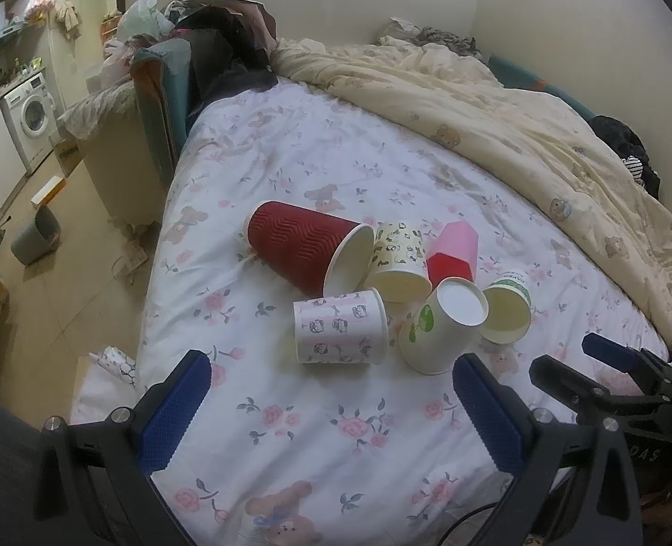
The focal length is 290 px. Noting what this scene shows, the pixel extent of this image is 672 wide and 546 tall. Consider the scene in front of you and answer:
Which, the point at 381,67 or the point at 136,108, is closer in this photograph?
the point at 136,108

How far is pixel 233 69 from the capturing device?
2.610 ft

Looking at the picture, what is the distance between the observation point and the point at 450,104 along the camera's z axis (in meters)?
0.56

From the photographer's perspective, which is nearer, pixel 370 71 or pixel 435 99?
pixel 435 99

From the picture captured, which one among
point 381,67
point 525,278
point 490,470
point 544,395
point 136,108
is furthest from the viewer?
point 381,67

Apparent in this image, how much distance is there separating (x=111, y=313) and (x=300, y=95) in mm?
919

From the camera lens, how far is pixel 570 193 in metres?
0.43

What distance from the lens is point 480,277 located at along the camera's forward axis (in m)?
0.36

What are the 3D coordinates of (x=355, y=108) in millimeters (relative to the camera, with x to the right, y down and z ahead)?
(53, -425, 651)

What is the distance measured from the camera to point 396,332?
0.29 metres

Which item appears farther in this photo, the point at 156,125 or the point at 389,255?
the point at 156,125

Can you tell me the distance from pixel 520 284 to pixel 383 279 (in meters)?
0.16

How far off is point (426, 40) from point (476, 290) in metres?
1.63

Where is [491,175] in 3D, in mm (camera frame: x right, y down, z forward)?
(331, -207, 519)

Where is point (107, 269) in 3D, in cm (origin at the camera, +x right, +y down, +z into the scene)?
(-86.9, -1.4, 83.2)

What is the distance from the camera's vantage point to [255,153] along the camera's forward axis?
0.46 m

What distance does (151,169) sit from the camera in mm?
641

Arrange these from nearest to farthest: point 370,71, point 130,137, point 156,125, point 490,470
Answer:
point 490,470 < point 156,125 < point 130,137 < point 370,71

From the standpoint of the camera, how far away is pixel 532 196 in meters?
0.47

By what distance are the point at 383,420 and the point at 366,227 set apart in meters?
0.18

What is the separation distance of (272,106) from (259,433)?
658 millimetres

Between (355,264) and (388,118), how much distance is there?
1.672ft

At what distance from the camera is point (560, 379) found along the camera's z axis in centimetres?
10.8
